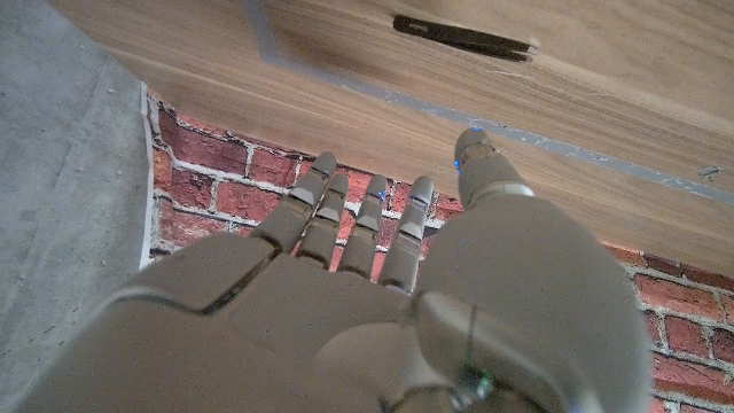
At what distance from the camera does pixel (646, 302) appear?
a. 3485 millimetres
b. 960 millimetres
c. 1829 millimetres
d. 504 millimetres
d. 504 millimetres
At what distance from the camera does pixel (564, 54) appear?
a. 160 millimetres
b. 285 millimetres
a. 160 millimetres
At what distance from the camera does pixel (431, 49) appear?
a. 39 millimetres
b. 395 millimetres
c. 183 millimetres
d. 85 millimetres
c. 183 millimetres
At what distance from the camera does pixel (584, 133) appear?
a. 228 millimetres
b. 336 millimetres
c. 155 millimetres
a. 228 millimetres
